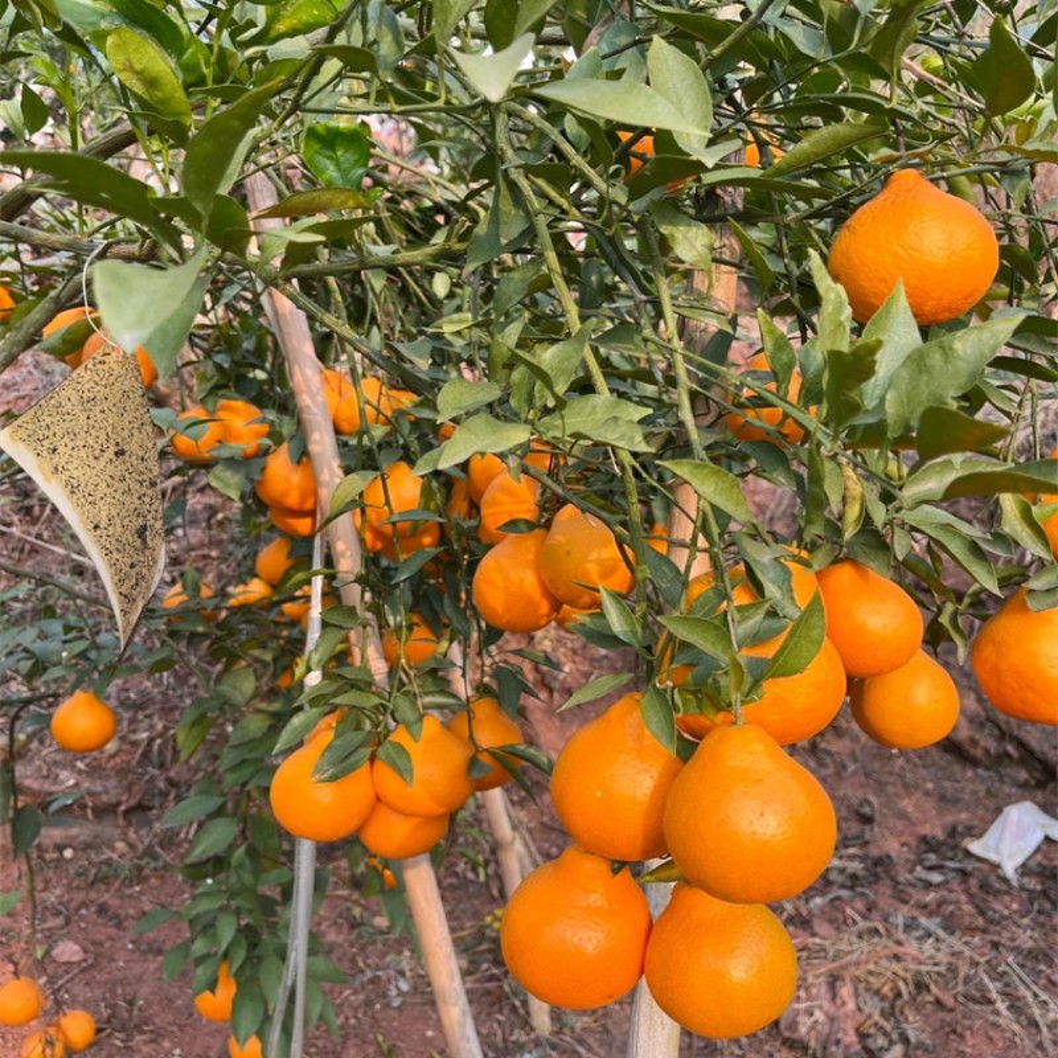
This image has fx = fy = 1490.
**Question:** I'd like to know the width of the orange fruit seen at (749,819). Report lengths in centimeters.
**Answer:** 7.9

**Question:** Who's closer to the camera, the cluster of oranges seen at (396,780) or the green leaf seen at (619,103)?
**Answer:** green leaf

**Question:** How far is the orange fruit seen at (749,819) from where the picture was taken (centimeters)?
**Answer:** 71.8

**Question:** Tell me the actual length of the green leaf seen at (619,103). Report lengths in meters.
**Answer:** 0.077

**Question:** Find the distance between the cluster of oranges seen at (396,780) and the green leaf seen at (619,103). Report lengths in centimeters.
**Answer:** 59.9

